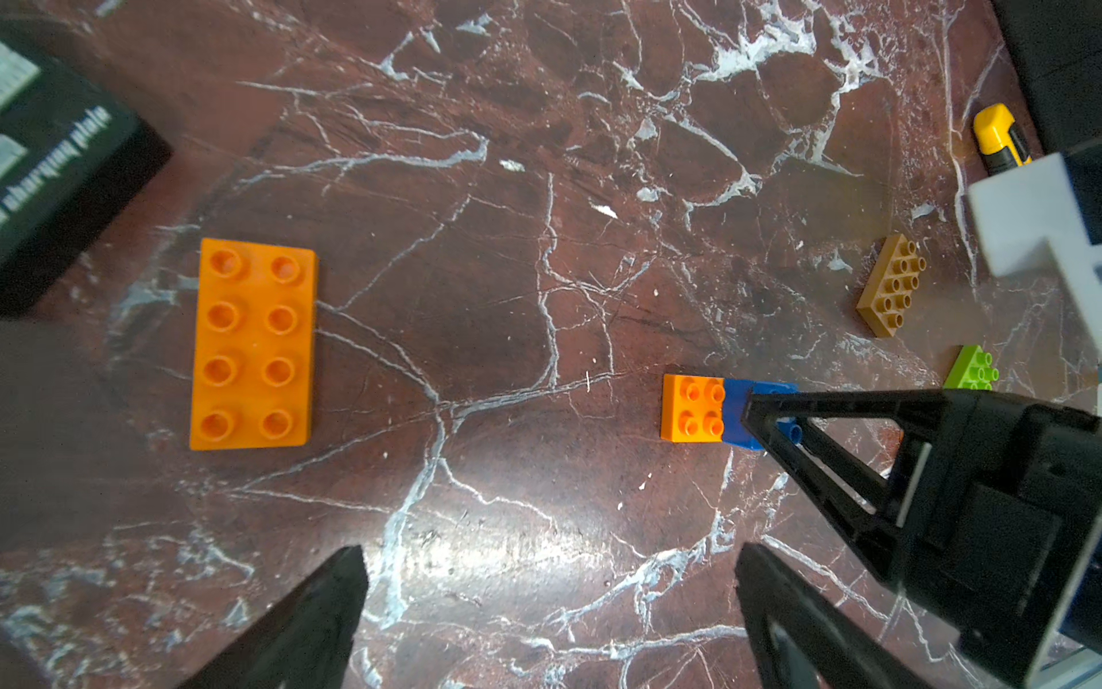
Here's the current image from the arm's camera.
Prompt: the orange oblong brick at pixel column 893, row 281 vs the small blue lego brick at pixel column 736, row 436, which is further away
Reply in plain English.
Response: Of the orange oblong brick at pixel column 893, row 281 and the small blue lego brick at pixel column 736, row 436, the camera is farther from the orange oblong brick.

